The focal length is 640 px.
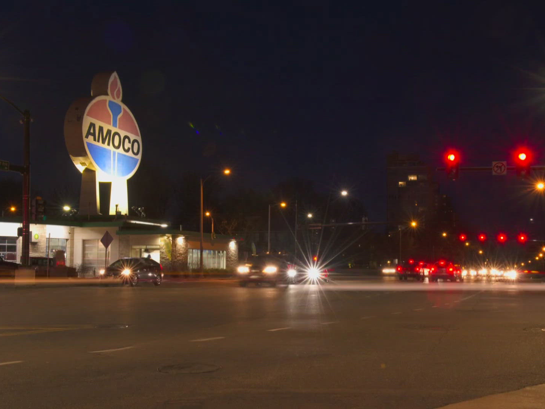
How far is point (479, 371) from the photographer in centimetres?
895

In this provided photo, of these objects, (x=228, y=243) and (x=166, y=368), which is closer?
(x=166, y=368)

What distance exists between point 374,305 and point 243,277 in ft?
43.1

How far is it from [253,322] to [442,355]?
5.40 m

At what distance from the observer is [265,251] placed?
200 ft

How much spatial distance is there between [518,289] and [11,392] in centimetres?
3047

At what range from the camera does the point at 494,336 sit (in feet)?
41.3

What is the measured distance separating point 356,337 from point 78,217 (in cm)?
4744

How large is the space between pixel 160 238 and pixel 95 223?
5.89 m

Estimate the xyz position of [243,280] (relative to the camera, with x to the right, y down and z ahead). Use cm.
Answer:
(-147, 379, 3207)

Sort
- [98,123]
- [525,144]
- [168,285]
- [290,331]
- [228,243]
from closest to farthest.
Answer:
[290,331] → [525,144] → [168,285] → [98,123] → [228,243]

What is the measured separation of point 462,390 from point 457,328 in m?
6.15

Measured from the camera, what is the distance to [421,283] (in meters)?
40.9

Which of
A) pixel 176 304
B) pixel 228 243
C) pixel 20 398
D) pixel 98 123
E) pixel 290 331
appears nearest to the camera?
pixel 20 398

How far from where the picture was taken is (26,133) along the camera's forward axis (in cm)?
3188

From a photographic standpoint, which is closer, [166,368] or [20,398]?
[20,398]

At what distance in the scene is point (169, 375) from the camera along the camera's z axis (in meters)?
8.38

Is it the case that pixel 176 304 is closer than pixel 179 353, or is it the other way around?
pixel 179 353

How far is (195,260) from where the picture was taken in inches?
2288

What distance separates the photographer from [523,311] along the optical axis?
18202mm

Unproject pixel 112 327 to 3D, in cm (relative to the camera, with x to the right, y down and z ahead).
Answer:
(-340, 260, 1349)

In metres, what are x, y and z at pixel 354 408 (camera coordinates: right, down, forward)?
(0.88, 2.17, 6.84)

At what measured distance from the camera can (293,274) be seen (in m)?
34.2
